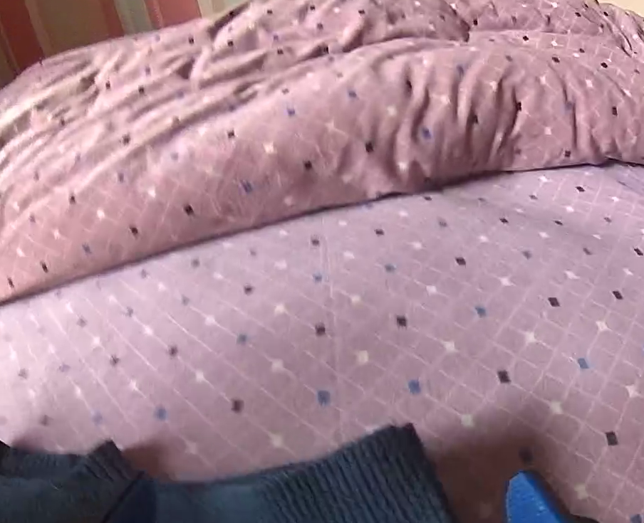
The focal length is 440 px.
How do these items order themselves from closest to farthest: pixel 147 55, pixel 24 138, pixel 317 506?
pixel 317 506 → pixel 24 138 → pixel 147 55

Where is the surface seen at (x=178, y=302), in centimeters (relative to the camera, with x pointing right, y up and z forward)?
(-11.2, -3.0, 32.9)

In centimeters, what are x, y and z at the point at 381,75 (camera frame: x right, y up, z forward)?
(5.1, 16.7, 36.2)

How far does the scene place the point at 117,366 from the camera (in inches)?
11.38

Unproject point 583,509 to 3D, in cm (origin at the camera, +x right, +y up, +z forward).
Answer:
(12.9, -11.4, 16.0)

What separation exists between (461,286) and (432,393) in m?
0.089

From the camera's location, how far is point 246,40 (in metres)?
0.455

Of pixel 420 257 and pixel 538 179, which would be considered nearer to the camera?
pixel 420 257

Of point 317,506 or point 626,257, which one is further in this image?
point 626,257

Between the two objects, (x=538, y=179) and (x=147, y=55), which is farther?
(x=147, y=55)

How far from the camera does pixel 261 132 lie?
1.148ft

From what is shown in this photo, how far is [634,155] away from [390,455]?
0.396 meters

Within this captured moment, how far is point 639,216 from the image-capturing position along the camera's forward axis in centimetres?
31.5

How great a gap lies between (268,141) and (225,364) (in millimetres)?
183

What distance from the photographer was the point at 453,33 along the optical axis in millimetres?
462

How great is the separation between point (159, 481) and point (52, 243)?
259 mm

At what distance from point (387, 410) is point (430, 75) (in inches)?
11.27

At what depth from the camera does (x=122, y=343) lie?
306 millimetres

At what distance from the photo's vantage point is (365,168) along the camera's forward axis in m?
0.364

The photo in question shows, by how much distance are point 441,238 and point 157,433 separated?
246 millimetres

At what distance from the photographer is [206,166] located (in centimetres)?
34.9

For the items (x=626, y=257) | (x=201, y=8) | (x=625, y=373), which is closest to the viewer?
(x=625, y=373)

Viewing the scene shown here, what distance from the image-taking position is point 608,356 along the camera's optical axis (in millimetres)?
222
